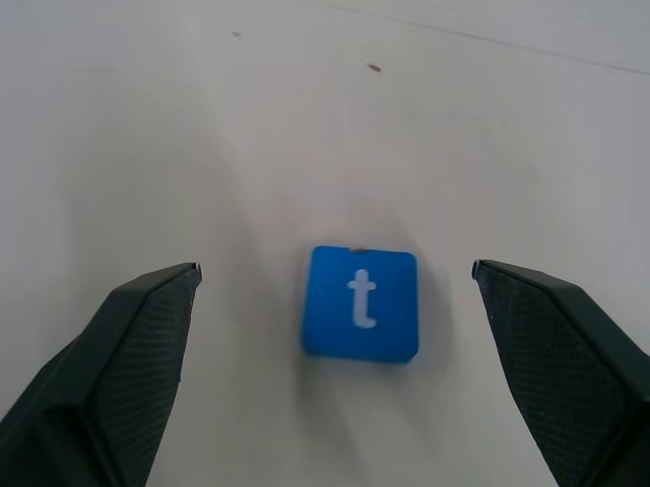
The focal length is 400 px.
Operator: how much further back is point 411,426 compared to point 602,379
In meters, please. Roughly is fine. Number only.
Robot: 0.04
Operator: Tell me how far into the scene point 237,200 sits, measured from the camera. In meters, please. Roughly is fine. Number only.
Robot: 0.14
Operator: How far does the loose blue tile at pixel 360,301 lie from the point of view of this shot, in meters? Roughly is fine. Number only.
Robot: 0.11
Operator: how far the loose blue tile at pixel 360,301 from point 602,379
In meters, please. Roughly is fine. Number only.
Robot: 0.06
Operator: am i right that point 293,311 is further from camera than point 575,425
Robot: Yep.
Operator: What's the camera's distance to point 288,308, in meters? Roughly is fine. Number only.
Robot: 0.12
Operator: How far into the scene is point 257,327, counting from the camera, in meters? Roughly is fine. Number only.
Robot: 0.12
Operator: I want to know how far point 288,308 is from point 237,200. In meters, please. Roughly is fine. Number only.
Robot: 0.04
